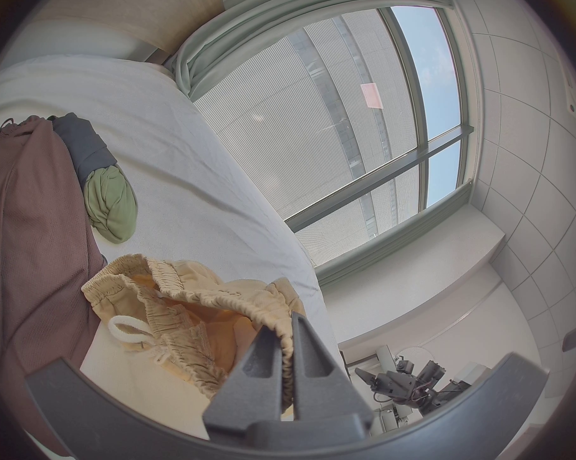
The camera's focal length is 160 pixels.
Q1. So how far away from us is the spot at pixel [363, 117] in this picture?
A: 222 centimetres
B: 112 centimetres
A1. B

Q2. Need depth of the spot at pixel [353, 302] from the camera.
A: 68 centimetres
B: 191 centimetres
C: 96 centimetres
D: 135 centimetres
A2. B

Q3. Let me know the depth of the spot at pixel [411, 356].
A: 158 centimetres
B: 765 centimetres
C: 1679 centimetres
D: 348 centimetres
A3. A

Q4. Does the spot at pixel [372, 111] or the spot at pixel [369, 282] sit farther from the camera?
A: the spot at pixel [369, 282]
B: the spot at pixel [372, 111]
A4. A

